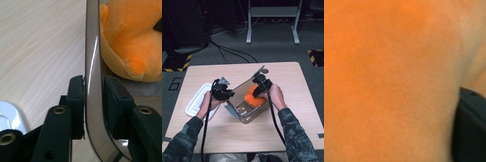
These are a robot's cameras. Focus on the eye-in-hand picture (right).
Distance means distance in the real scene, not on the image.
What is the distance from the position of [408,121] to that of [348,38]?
29 millimetres

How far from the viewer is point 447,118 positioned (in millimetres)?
95

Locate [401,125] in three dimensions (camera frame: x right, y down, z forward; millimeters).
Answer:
(-1, 12, 88)

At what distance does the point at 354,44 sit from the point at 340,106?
0.019 meters

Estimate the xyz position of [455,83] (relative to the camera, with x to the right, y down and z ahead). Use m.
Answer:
(0.014, 0.001, 0.099)

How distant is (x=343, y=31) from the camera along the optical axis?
0.304 ft

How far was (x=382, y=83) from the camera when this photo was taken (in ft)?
0.296

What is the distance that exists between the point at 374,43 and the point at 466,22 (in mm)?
31

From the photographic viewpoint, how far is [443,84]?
0.314ft

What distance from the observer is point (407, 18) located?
9.6 centimetres

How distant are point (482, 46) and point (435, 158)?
1.92 inches

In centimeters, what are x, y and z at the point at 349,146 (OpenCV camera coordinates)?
(-1.5, 1.7, 8.3)

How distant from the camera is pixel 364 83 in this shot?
0.089m

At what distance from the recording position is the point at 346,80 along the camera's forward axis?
88 millimetres

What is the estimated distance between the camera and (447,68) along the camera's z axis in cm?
9.7

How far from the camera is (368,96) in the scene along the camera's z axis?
0.088 metres

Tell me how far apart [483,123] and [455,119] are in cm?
1.2

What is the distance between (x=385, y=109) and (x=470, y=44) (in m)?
0.039
